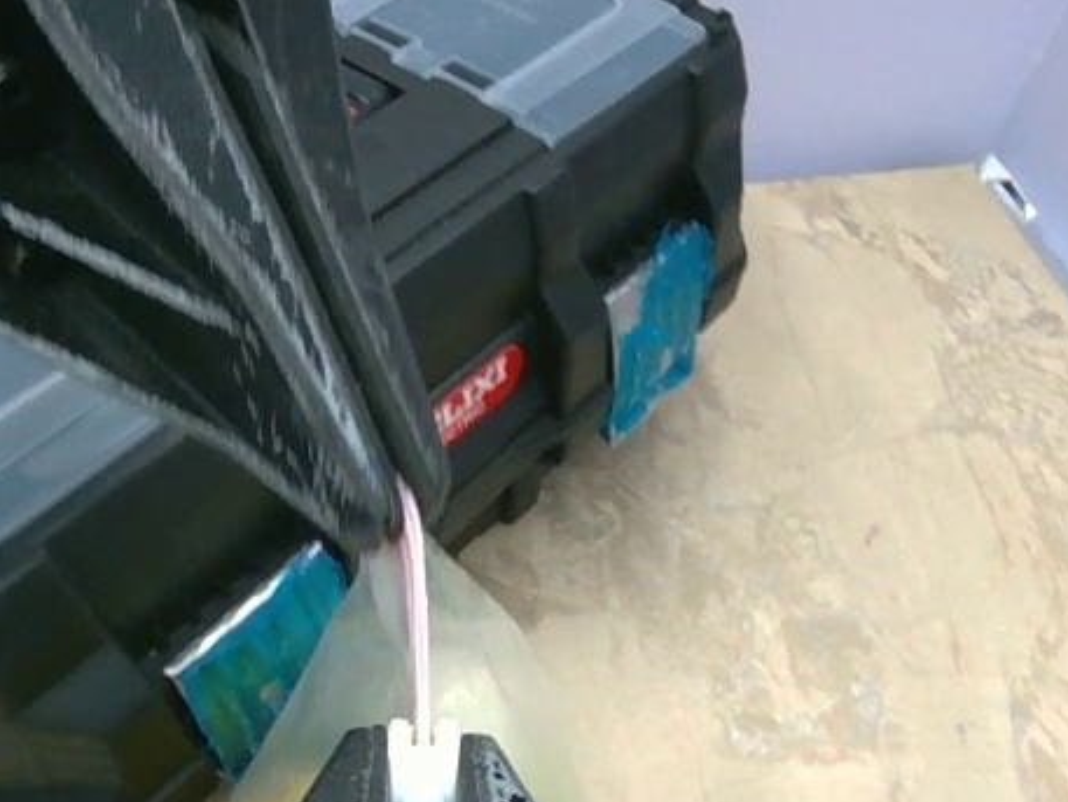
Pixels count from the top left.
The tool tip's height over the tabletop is 29 cm.
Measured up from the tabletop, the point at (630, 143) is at 19 cm.
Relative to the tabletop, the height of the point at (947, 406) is 0 cm.
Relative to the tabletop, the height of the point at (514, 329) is 15 cm.
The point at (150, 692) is 15 cm above the tabletop.
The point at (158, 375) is 31 cm above the tabletop.
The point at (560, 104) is 21 cm above the tabletop.
